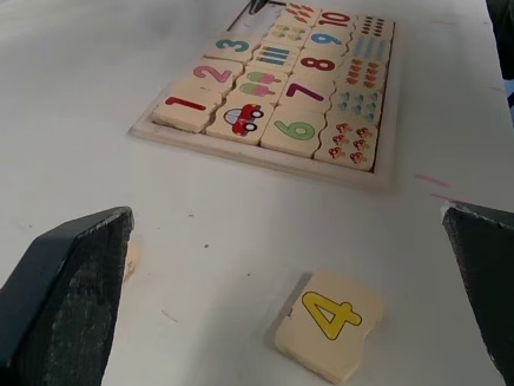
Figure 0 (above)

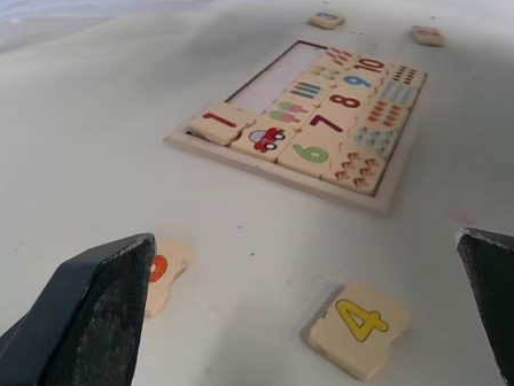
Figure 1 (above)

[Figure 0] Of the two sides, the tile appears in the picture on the right.
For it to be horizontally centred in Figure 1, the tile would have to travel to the left.
